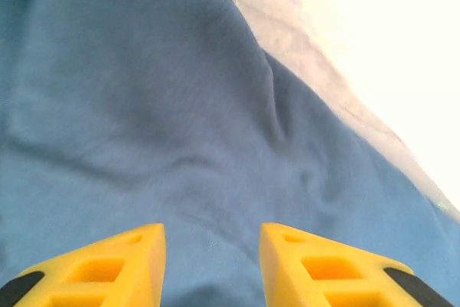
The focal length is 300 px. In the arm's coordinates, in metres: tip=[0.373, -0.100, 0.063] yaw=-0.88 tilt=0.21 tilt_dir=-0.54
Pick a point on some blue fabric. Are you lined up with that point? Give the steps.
Blue fabric: pixel (130, 104)
Where the gripper would land: (191, 168)
Error right in the picture ≈ -0.024 m
Error up in the picture ≈ 0.030 m
Picture right, in the arm's axes = (cos(yaw), sin(yaw)) = (cos(-0.88), sin(-0.88)) = (0.637, -0.771)
Picture up, in the arm's axes = (-sin(yaw), cos(yaw)) = (0.771, 0.637)
Move = error right · picture right + error up · picture up = -0.024 · (0.637, -0.771) + 0.030 · (0.771, 0.637) = (0.008, 0.038) m
Target = tip + move = (0.373, -0.100) + (0.008, 0.038) = (0.381, -0.062) m
Distance to move = √(0.008² + 0.038²) = 0.039 m
Lined up (within 0.02 m)? 0.039 ≥ 0.02, so no
